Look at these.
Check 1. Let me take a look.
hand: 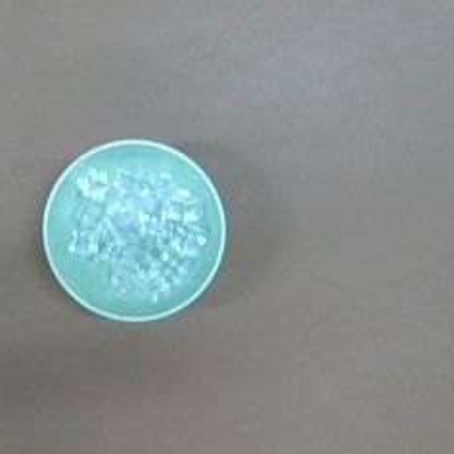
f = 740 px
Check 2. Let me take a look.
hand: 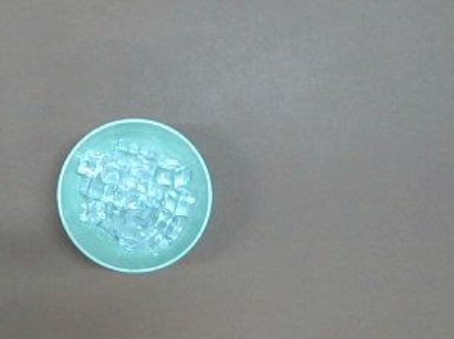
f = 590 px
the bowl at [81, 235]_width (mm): 138
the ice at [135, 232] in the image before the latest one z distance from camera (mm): 571
